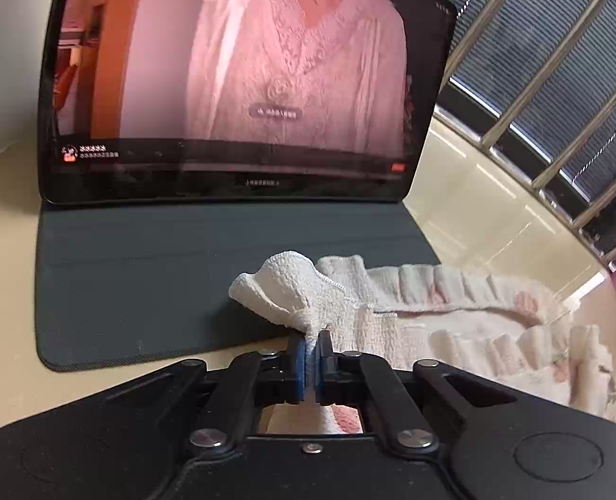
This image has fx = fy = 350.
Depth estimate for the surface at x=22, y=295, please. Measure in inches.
~5 in
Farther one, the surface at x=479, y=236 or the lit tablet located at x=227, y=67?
the surface at x=479, y=236
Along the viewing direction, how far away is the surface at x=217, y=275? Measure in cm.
~19 cm
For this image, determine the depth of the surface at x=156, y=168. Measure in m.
~0.18 m
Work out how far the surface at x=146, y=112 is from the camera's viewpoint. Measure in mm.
~156 mm
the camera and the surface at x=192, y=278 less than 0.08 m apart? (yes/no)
no
